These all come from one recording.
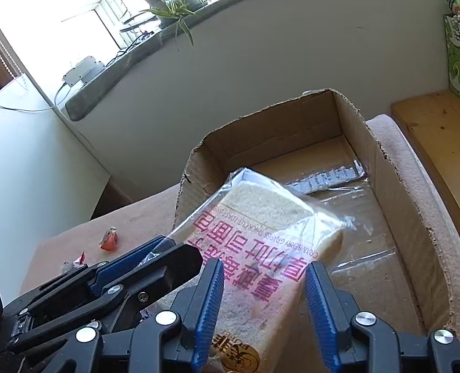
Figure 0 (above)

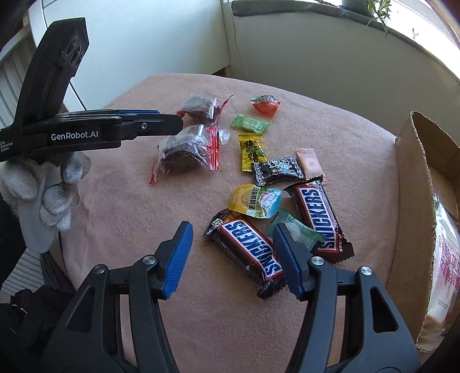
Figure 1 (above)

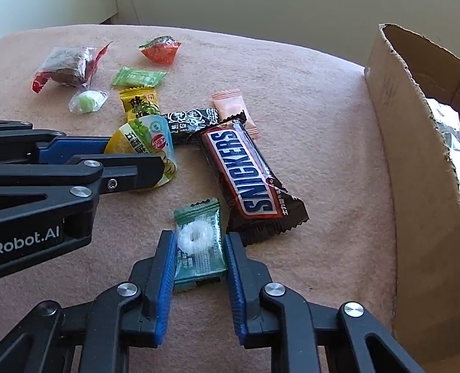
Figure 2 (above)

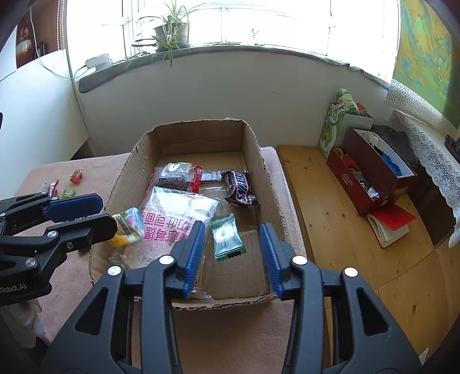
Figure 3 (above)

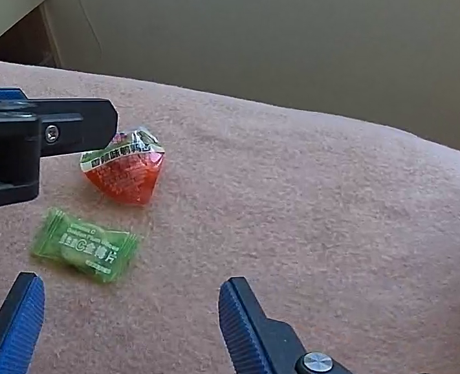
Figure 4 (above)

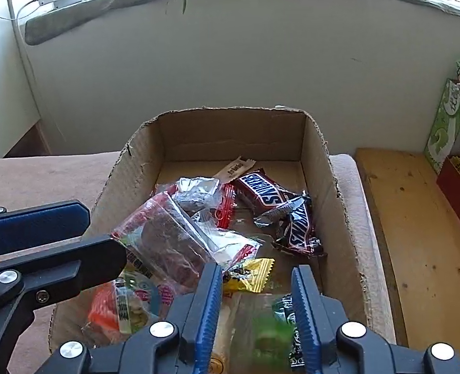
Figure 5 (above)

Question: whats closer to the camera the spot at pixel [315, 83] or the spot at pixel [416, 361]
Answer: The spot at pixel [416, 361].

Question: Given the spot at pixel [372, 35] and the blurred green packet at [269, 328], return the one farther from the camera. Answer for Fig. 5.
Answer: The spot at pixel [372, 35].

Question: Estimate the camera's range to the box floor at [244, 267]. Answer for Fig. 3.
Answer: 170 millimeters.

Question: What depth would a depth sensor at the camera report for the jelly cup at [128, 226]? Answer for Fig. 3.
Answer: 140 millimeters.

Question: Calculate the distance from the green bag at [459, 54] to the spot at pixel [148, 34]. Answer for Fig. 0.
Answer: 1243 millimeters.

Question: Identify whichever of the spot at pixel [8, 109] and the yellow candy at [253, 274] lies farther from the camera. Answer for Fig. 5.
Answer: The spot at pixel [8, 109].

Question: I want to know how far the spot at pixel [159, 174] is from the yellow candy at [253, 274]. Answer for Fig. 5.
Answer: 190 millimeters.

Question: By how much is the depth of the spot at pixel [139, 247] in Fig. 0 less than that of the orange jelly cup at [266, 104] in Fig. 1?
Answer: 66 millimeters.

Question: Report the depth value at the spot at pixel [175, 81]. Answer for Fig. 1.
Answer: 344 millimeters.

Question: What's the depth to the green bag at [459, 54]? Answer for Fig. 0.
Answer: 449 millimeters.

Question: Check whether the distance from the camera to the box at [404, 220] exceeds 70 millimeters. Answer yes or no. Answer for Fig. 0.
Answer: Yes.

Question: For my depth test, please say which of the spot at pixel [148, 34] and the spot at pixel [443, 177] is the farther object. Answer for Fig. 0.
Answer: The spot at pixel [148, 34].

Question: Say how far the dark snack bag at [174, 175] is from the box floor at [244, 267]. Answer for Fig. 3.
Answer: 142 millimeters.

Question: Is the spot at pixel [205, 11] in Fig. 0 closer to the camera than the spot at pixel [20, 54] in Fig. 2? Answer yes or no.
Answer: No.

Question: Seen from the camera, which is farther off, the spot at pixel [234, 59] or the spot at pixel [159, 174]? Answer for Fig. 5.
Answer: The spot at pixel [234, 59].

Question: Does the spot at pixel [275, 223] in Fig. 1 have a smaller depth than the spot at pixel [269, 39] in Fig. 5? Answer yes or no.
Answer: Yes.

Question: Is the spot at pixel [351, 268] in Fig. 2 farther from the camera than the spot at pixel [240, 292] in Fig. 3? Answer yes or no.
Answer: No.

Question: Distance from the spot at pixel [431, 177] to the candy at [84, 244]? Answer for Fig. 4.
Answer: 179 millimeters.

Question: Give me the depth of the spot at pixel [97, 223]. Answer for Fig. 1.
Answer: 158 millimeters.

